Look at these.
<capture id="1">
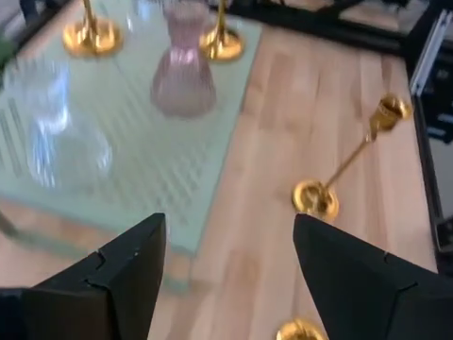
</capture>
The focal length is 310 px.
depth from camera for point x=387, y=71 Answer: 72.5 centimetres
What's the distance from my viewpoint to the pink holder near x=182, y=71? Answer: 28.0 centimetres
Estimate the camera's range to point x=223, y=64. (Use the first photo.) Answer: 36.8 centimetres
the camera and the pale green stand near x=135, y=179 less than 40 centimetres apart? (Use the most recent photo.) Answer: yes
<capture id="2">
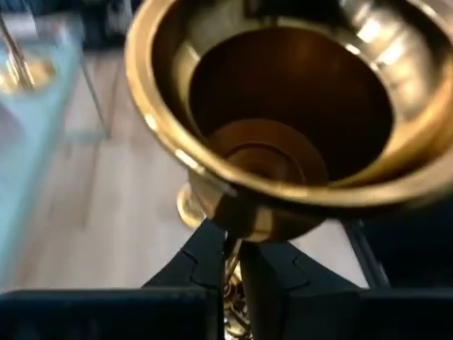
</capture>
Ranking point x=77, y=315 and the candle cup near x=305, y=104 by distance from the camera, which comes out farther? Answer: the candle cup near x=305, y=104
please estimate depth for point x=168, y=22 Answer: 6.4 centimetres
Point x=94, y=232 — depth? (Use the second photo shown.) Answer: 35.0 centimetres
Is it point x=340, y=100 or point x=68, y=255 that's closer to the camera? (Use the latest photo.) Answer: point x=340, y=100
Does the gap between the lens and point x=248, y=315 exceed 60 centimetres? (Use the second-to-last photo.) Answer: no
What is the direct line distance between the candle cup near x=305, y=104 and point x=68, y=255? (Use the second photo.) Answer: 33.4 centimetres
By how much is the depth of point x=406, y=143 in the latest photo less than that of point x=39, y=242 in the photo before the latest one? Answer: 28.2 centimetres
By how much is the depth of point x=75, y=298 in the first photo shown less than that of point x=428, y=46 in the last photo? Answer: 2.3 centimetres
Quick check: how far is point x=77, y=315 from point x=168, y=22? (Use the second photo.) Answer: 5.7 centimetres
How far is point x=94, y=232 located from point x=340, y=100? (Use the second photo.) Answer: 34.1 centimetres
